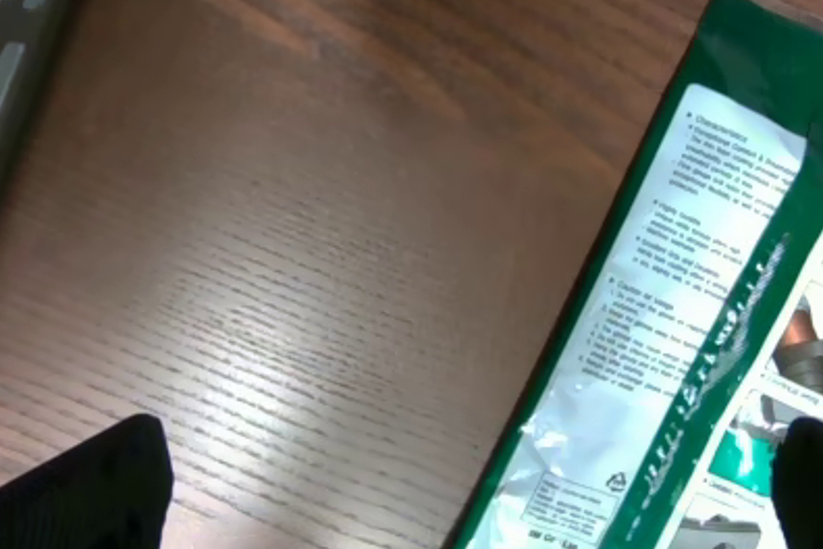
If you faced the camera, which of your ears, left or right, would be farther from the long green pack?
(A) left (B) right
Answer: (B)
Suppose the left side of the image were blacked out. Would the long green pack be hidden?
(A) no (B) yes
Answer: (A)
